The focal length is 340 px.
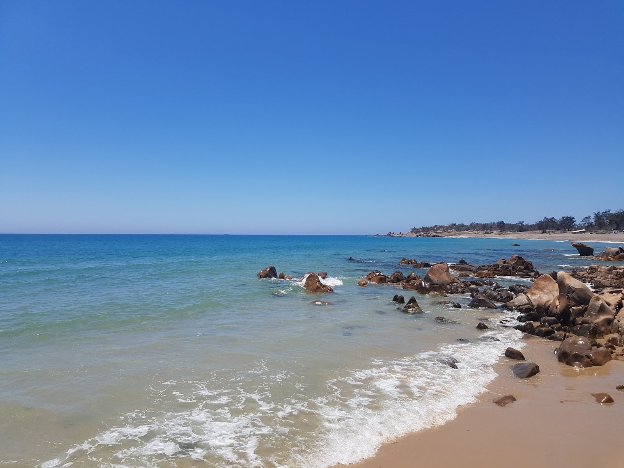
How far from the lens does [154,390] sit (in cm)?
746

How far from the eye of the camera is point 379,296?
20.1 metres

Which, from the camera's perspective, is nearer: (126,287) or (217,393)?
(217,393)

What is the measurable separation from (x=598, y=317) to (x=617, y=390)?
20.8 feet

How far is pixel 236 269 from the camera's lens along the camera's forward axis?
1267 inches

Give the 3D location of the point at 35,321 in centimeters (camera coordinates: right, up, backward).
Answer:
(-1036, -330, -1276)

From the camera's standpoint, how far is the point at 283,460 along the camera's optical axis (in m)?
5.16

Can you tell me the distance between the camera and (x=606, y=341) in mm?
11266

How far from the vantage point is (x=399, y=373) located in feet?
28.3

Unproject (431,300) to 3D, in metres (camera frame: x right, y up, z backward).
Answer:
(6.76, -3.77, -19.19)

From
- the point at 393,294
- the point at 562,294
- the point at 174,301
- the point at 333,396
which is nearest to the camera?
the point at 333,396

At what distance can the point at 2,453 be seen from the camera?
534 centimetres

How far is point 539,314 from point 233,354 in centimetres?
1322

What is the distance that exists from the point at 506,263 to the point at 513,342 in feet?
77.1

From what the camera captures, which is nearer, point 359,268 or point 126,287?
point 126,287

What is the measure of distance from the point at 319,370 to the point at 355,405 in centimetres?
192

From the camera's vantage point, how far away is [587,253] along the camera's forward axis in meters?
48.4

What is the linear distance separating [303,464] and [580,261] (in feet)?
161

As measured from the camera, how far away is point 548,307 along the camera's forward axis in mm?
14430

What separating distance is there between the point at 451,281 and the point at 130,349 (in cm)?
1975

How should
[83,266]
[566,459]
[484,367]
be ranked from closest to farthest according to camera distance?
[566,459], [484,367], [83,266]

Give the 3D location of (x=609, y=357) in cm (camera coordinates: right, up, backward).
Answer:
(835, -348, -955)

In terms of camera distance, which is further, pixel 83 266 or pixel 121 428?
pixel 83 266
